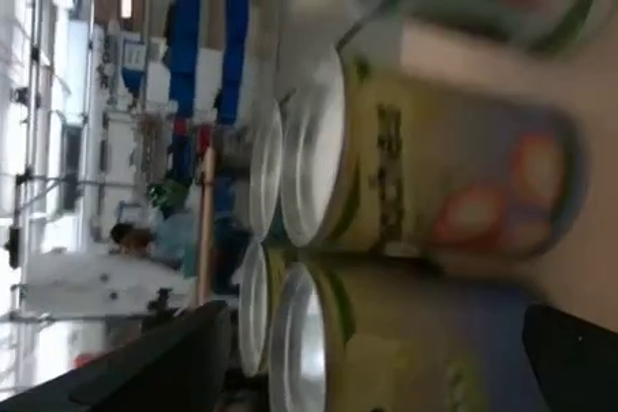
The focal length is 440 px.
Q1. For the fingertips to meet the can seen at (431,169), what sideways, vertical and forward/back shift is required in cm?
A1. right: 1; up: 3; forward: 3

